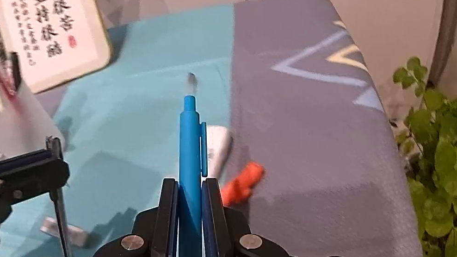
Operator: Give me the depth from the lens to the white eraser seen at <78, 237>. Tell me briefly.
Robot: Looks like 8.6 inches.
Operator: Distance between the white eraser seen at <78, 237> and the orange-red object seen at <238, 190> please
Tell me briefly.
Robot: Around 5.6 inches.
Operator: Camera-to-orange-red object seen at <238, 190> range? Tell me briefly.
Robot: Depth: 8.3 inches.
